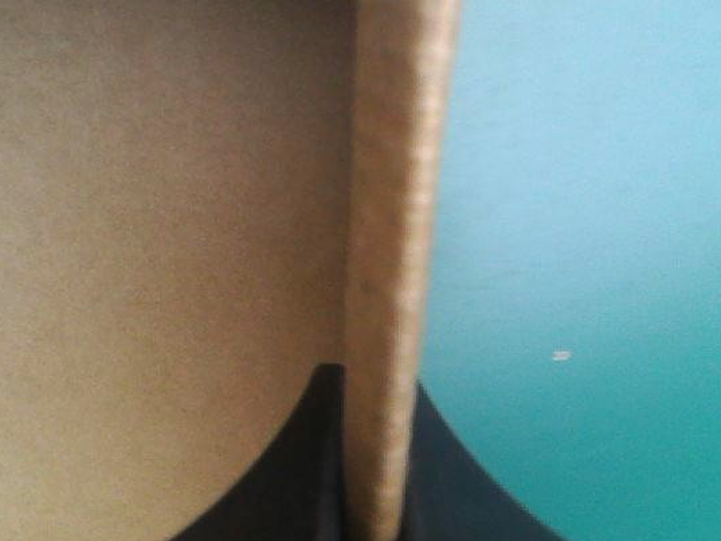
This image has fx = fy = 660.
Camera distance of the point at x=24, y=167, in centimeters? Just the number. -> 19.0
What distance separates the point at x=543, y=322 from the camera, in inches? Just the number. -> 8.9
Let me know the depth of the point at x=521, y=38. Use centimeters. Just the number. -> 20.2
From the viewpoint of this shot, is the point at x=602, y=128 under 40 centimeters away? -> Yes
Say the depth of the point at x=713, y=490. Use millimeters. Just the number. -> 246
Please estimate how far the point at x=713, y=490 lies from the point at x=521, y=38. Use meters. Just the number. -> 0.175
